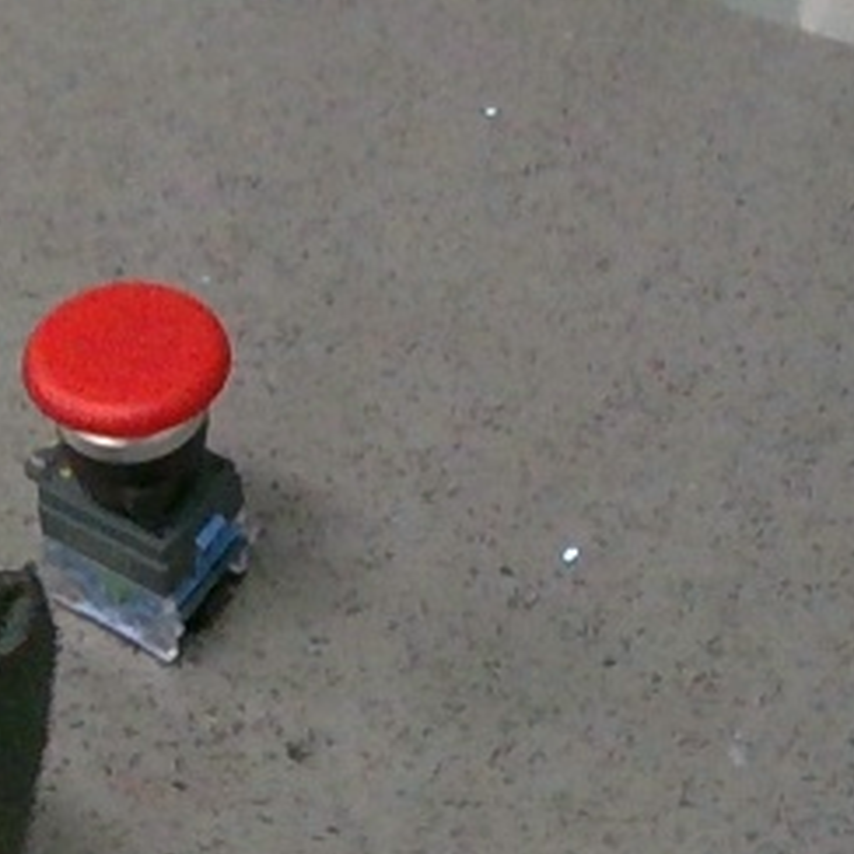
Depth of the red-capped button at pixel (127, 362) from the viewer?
Somewhere near 25.5 cm.
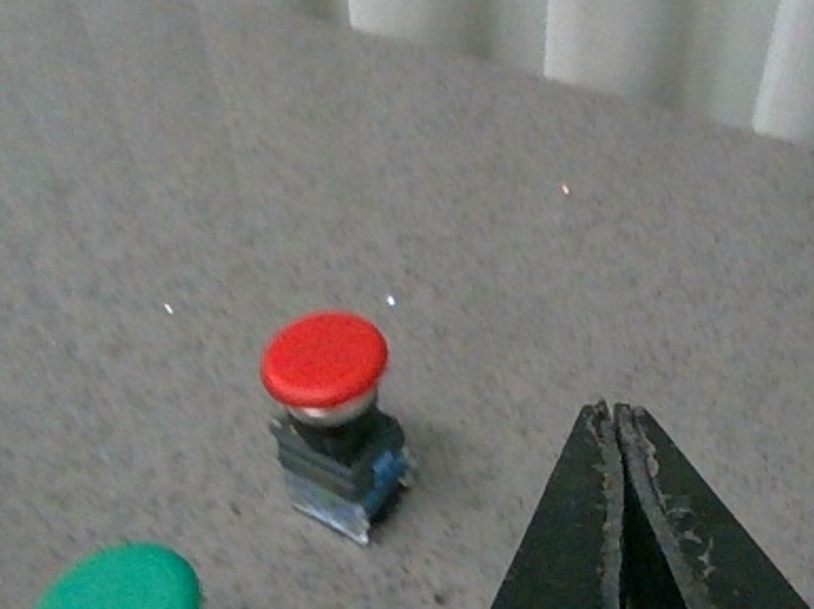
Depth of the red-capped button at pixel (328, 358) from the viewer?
Somewhere near 25.4 cm.
